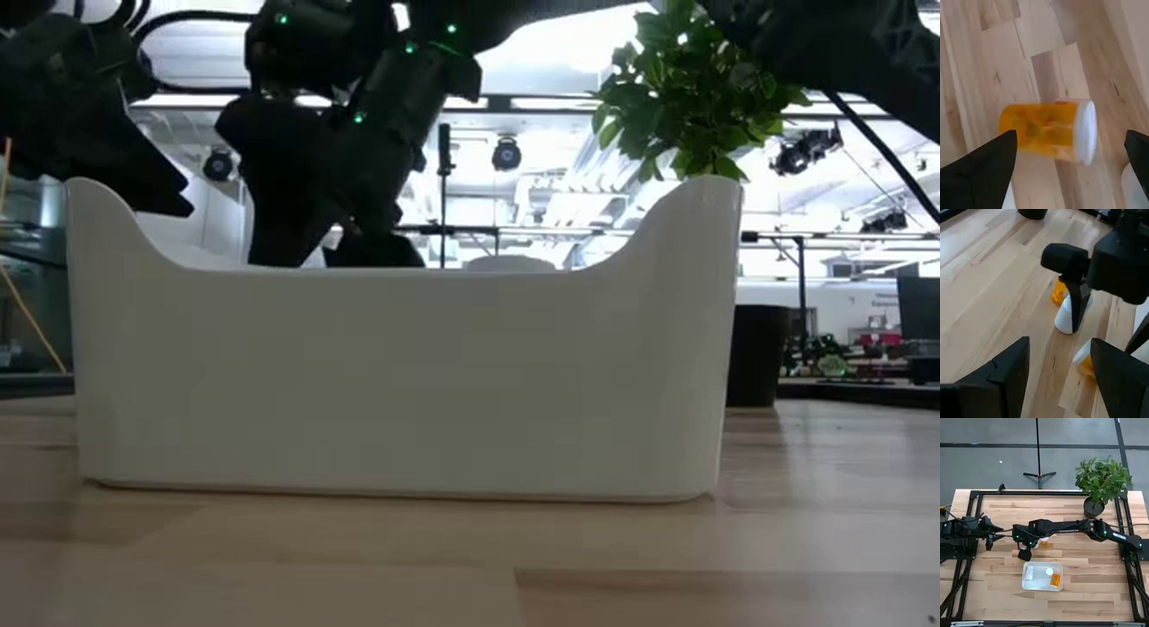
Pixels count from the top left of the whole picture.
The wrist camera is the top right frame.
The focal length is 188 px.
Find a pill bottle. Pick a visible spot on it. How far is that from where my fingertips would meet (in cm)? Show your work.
Where the fingertips would meet: pixel (1074, 137), depth ≈ 10.9 cm
Pill bottle: pixel (1048, 130), depth ≈ 13.4 cm
Forward = object depth - fingertip depth = 13.4 - 10.9 = 2.5 cm
Right of the fingertips ≈ -1.6 cm
Down from the fingertips ≈ 0.0 cm
Distance = √(forward² + right² + down²) = √(2.5² + (-1.6)² + 0.0²) = 3.0 cm
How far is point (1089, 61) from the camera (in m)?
0.166
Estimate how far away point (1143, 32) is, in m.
0.156
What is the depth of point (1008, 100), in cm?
18.3
